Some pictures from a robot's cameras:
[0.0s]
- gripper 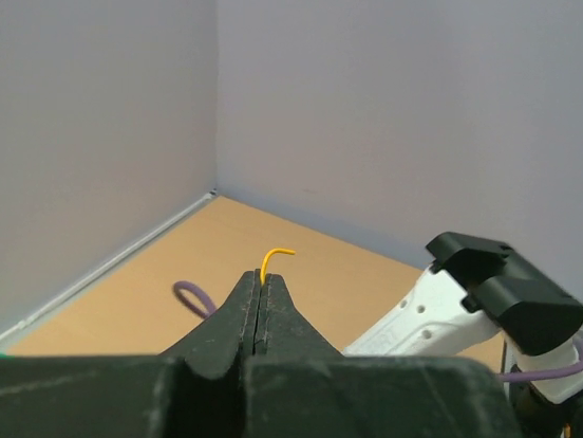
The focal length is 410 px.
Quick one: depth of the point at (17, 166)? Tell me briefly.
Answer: Looks like 58.4 cm.
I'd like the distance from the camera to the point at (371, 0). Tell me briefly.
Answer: Approximately 73.9 cm.
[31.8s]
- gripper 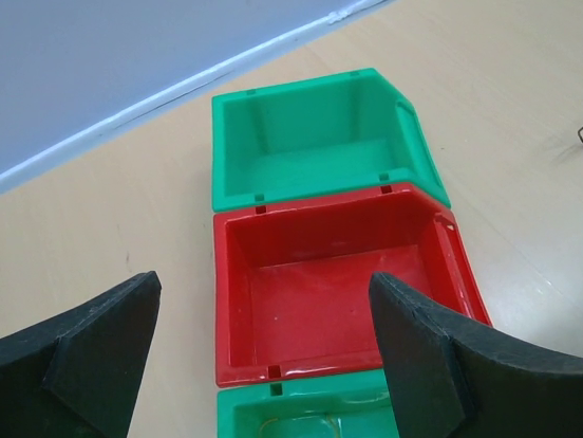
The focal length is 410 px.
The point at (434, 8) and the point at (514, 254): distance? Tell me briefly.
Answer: About 33.4 cm apart.
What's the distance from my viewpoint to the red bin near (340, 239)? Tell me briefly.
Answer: Close to 32.6 cm.
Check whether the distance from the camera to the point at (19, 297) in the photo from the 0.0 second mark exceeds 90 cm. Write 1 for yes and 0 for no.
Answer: 0
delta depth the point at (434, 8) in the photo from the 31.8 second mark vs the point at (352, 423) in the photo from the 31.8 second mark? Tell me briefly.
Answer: Roughly 23.7 cm.
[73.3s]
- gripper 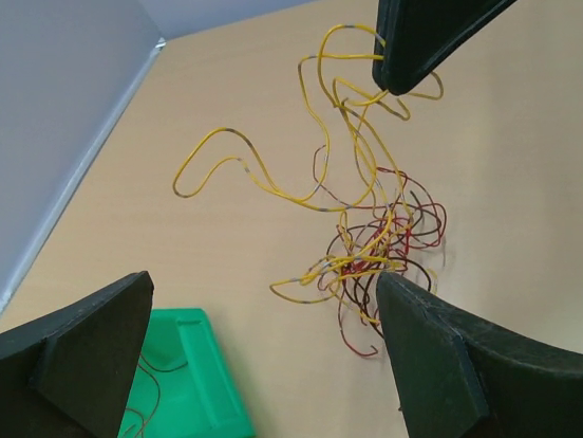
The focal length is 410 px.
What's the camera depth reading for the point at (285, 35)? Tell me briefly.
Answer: 61.5 cm.
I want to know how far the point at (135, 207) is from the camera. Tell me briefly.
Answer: Close to 51.9 cm.
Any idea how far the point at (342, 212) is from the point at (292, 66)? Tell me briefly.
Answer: Best guess: 26.8 cm.
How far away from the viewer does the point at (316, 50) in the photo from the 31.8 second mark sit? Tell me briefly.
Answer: Approximately 49.9 cm.
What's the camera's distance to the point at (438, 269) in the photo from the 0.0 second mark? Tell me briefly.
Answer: 35.3 cm.
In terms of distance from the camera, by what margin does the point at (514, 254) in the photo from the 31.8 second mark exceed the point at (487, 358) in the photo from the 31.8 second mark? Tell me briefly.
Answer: That's about 26.1 cm.
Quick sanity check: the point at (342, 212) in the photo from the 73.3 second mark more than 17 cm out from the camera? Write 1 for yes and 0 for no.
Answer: 1
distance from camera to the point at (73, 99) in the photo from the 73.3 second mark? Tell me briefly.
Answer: About 63.3 cm from the camera.
